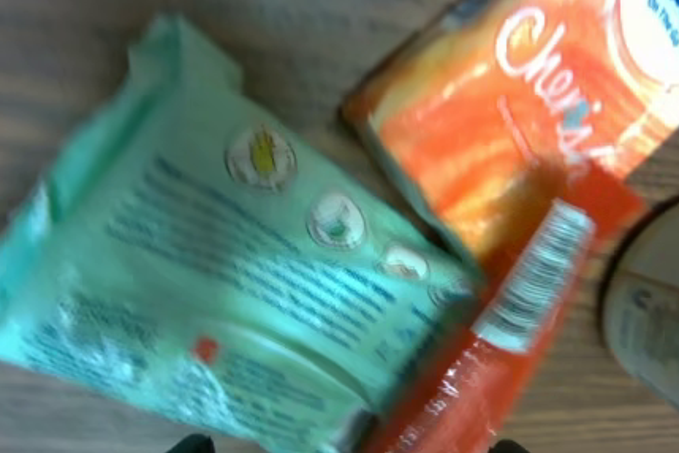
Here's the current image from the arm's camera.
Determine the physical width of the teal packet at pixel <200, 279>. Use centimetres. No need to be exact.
9 centimetres, roughly.
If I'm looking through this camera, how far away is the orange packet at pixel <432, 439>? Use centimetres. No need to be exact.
12 centimetres from the camera.
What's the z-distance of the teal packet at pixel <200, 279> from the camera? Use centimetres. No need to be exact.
About 10 centimetres from the camera.
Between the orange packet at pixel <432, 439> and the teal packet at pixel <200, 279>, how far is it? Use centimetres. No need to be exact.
Best guess: 7 centimetres.
